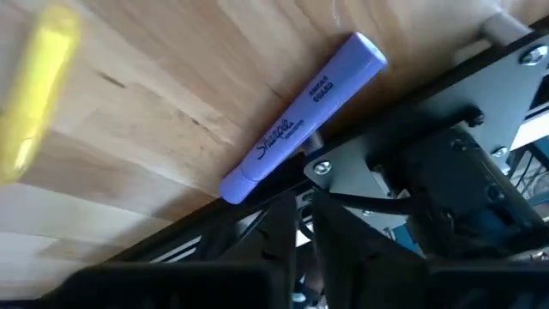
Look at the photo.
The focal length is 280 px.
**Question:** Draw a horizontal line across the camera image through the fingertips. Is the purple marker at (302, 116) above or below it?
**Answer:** Above

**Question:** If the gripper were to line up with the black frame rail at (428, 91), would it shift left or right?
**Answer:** right

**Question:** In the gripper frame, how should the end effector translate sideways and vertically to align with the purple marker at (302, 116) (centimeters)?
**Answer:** right: 0.1; up: 2.6

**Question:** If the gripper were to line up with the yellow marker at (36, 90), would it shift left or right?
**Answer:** left

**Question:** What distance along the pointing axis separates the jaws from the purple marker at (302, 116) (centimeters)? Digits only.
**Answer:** 3.6

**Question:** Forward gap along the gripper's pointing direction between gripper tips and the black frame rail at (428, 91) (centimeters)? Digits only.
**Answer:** 4.3

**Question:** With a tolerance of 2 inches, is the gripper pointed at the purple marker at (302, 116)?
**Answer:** Yes

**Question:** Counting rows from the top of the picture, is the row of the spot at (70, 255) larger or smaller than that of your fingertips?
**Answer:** Larger

